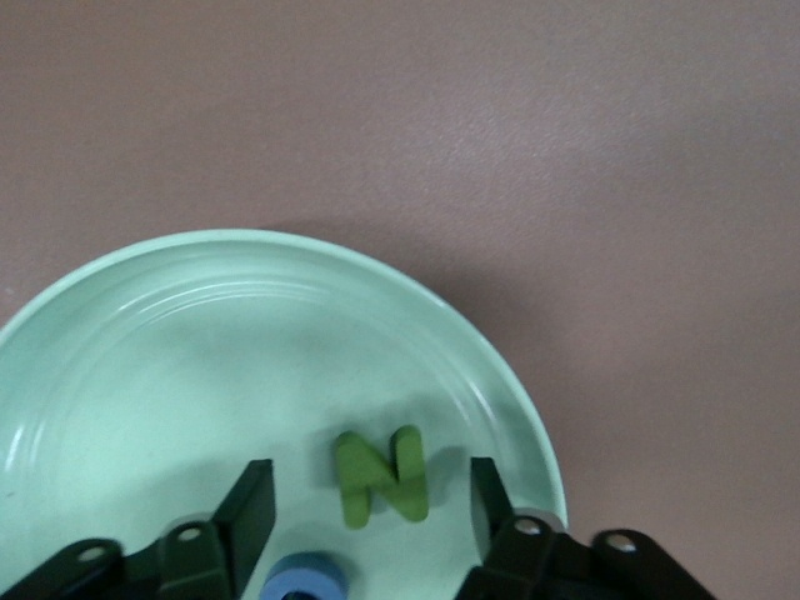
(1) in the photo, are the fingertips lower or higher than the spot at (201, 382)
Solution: lower
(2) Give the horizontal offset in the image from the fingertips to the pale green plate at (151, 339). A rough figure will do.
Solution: left by 0.07 m
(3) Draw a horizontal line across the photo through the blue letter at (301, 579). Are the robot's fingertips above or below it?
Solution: above
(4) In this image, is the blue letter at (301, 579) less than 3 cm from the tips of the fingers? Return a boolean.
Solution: false
